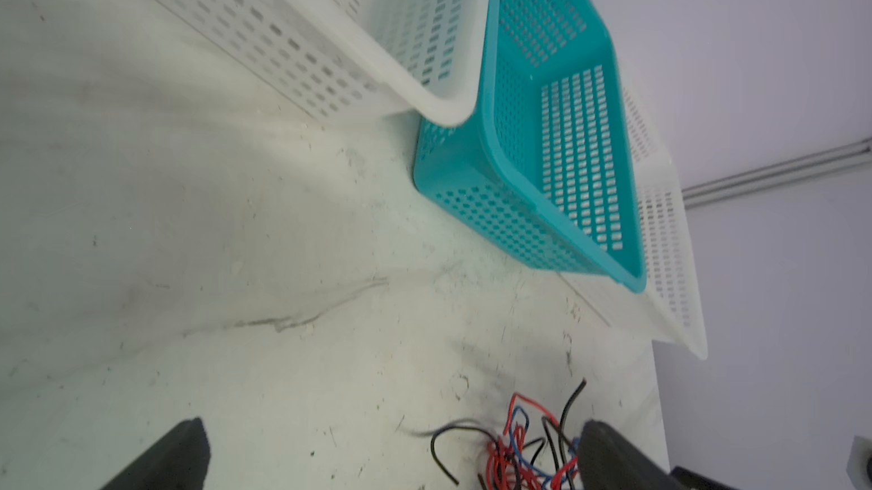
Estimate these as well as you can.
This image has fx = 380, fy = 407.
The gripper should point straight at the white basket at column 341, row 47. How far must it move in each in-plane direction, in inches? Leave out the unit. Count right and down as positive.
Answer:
-0.9, -3.1
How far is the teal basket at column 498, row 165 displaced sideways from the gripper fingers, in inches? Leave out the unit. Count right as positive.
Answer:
+2.5
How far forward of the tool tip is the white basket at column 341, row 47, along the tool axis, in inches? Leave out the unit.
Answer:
4.8
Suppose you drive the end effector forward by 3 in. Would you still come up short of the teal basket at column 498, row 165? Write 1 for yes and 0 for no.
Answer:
1
